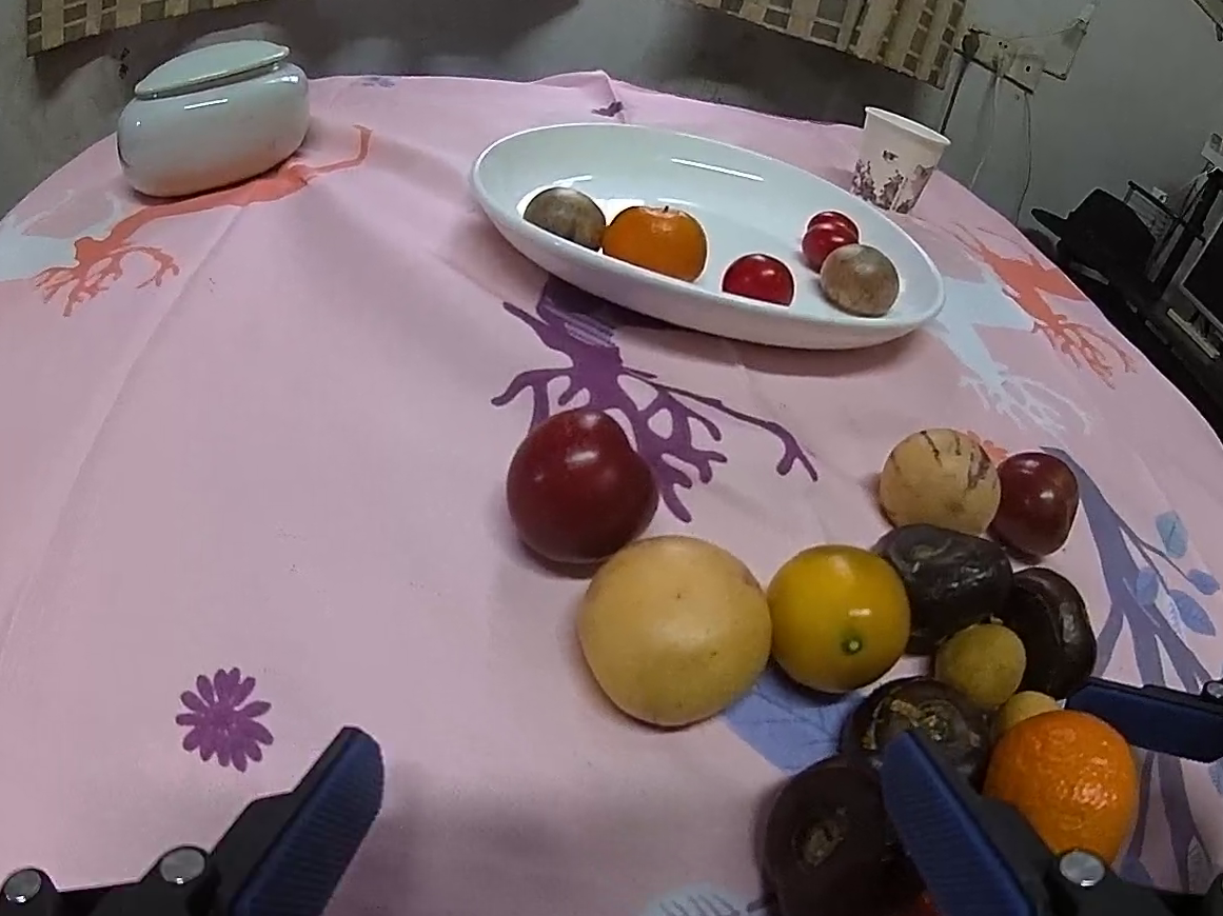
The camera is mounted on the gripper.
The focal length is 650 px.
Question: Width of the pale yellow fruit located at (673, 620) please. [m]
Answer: 0.044 m

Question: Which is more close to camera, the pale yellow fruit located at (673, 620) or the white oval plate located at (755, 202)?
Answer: the pale yellow fruit

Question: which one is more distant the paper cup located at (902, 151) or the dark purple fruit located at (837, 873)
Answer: the paper cup

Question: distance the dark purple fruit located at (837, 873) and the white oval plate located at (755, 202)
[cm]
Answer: 39.0 cm

